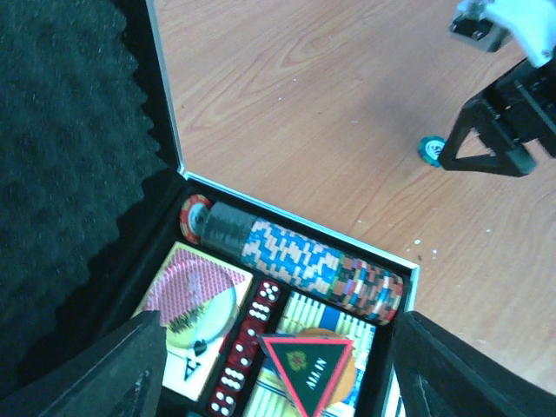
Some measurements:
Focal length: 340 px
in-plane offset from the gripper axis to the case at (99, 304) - 0.119 meters to the left, 0.079 meters down
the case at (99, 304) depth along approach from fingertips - 0.103 meters
